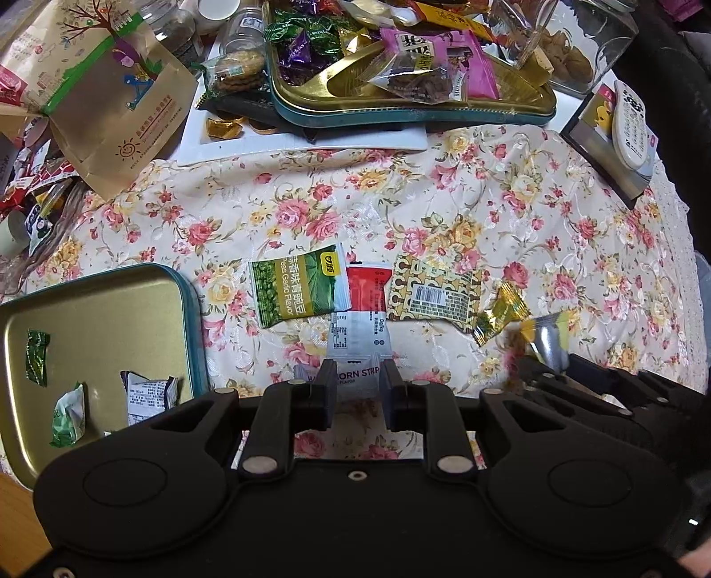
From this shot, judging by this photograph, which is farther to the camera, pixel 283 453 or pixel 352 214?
pixel 352 214

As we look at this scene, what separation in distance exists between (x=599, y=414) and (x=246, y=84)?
0.357 m

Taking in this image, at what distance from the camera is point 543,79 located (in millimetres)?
253

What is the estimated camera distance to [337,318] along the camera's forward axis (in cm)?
23.6

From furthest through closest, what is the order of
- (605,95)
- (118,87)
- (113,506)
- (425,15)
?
(605,95), (425,15), (118,87), (113,506)

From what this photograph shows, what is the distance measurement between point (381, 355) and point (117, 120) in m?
0.303

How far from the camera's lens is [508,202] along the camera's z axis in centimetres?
26.8

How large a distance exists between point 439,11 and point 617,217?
28.3 centimetres

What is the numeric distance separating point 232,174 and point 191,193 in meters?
0.039

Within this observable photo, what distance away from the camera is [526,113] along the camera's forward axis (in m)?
0.262

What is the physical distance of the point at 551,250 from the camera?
0.263 m

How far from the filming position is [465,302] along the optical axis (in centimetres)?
23.7

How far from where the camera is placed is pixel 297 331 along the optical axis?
242 mm

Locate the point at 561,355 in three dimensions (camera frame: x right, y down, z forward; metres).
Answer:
(0.147, 0.048, 0.206)

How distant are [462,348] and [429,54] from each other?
245 mm

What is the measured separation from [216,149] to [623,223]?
0.412 meters

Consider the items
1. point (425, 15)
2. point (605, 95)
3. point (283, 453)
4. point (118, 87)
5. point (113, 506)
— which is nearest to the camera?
point (113, 506)

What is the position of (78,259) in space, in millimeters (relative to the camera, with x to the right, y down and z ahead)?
(-263, -28, 228)

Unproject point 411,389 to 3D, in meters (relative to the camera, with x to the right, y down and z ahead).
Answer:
(0.017, 0.033, 0.104)

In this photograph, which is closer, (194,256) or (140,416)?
(140,416)

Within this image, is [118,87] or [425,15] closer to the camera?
[118,87]

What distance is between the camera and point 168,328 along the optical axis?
23.4 centimetres

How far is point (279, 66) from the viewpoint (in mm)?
214
